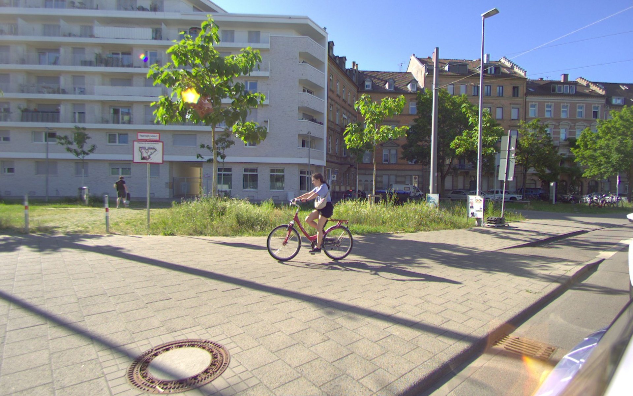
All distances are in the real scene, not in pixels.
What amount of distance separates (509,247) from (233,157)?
28.8 meters

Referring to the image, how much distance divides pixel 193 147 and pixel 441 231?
2890cm

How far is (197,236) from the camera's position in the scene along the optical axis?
824cm

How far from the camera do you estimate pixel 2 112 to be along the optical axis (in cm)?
3264

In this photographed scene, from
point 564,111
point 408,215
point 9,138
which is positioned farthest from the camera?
point 564,111

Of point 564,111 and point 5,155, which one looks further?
point 564,111

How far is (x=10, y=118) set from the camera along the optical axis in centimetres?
3303

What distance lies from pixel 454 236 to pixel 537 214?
48.2 feet

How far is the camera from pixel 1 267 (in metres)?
4.96

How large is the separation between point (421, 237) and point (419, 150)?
79.8ft

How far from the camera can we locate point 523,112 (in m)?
50.7

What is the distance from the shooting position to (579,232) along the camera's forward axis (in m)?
13.0

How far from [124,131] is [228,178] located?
37.5 feet

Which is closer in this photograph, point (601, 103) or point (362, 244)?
point (362, 244)

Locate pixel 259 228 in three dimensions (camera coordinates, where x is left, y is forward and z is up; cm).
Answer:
(153, 958, -97)

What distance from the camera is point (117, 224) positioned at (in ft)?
32.1

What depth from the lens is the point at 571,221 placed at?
54.8ft

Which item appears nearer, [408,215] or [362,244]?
[362,244]

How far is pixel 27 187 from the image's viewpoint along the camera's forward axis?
111 ft

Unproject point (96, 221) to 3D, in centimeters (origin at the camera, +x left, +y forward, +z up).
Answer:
(716, 1084, -87)

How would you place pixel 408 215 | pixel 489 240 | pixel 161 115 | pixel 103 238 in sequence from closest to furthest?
pixel 103 238
pixel 489 240
pixel 161 115
pixel 408 215

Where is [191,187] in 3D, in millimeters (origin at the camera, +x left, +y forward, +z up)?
(15158, 41117, 748)

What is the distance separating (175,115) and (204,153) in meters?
24.0
